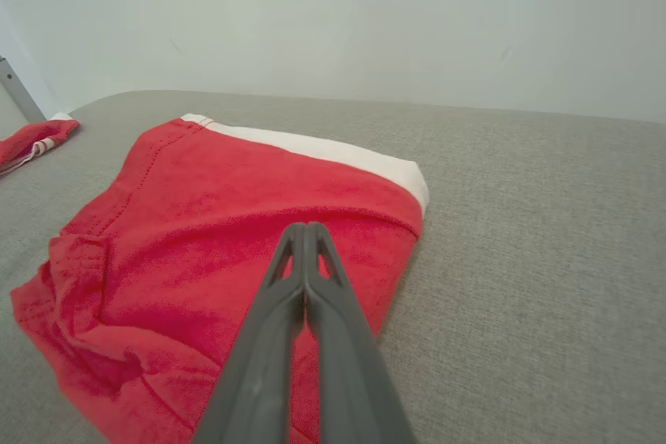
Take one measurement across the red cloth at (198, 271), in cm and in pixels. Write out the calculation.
Actual span ≈ 15.4 cm
Opposite edges: (50, 362), (363, 171)
Apparent span = sqrt((363 - 50)^2 + (362 - 171)^2) = 367 px
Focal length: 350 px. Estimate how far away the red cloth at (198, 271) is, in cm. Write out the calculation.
Depth = focal length * actual span / apparent span = 350 * 15.4 / 367 = 14.7 cm
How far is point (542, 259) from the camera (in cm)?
17.4
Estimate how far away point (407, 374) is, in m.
0.144
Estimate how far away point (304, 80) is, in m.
0.565
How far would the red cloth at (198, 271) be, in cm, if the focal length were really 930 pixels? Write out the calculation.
Depth = focal length * actual span / apparent span = 930 * 15.4 / 367 = 39.0 cm
